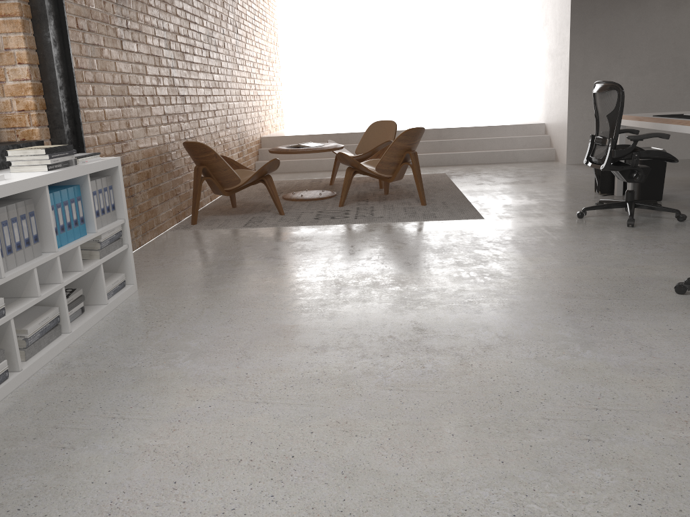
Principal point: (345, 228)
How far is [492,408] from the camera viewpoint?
204 cm

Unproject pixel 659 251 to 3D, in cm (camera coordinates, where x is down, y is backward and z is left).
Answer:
(15, -381, -201)

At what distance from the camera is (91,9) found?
157 inches

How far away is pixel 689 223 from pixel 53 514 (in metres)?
4.51

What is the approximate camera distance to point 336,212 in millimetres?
5649

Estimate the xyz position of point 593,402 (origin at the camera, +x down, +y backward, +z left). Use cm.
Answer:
(60, -204, -85)

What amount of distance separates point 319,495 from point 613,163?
4020 mm

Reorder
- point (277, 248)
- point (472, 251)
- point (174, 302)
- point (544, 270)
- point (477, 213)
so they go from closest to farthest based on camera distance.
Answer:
1. point (174, 302)
2. point (544, 270)
3. point (472, 251)
4. point (277, 248)
5. point (477, 213)

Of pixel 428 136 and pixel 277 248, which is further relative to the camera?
pixel 428 136

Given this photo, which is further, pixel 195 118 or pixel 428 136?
pixel 428 136

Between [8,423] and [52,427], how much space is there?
18 centimetres

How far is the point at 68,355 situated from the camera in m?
2.67

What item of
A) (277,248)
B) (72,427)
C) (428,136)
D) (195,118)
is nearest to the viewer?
(72,427)

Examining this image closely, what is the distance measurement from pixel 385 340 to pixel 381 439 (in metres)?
0.78

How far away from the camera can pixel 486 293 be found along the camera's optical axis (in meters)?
3.19

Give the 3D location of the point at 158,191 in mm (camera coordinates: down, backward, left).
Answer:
(-312, -5055, 1578)

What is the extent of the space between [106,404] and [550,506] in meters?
1.56

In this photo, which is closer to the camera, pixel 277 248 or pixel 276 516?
pixel 276 516

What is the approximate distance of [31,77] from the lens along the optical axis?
10.7 ft

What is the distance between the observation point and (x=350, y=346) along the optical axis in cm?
261

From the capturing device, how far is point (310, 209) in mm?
5889

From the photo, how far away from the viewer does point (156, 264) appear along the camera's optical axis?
162 inches

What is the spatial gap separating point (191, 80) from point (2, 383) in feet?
14.1
